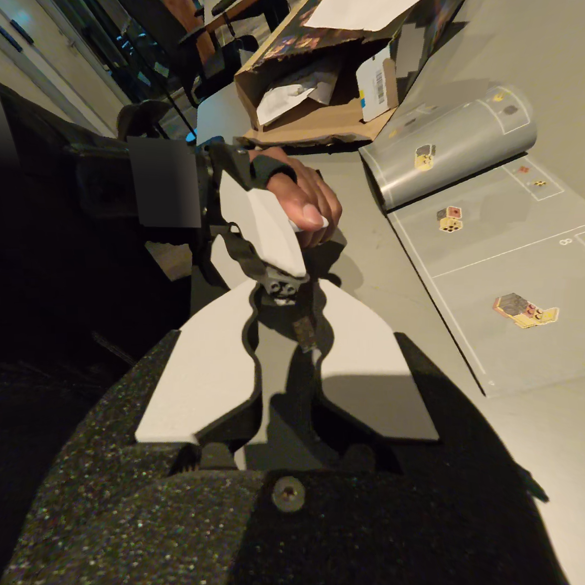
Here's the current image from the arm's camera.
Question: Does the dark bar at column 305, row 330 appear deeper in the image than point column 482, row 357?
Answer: yes

